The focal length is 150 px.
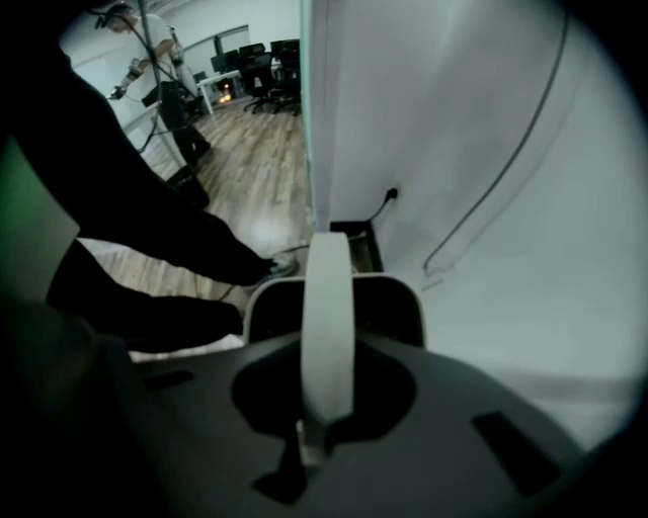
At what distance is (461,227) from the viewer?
24.1cm

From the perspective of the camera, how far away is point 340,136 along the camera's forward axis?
36.8cm

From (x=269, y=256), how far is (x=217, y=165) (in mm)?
1163

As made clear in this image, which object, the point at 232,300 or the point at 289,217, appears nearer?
the point at 232,300

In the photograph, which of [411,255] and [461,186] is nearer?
[461,186]

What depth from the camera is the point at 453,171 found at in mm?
235

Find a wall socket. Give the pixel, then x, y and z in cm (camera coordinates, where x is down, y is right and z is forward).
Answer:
[390,193], at (-21.2, 22.1, 47.2)

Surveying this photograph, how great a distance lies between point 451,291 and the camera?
27.5cm

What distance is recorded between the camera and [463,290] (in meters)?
0.243

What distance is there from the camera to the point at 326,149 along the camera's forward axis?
16.07 inches

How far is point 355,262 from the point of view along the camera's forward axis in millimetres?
737

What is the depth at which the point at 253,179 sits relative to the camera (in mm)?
994

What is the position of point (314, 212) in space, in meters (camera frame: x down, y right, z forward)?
(-0.204, -0.050, 0.700)

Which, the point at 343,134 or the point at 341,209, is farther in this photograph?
the point at 341,209

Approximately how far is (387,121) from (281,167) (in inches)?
37.11

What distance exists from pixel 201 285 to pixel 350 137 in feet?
3.022

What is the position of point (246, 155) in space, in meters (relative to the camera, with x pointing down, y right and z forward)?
(-0.917, -0.710, 1.145)

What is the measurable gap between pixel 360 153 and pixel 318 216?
337 millimetres
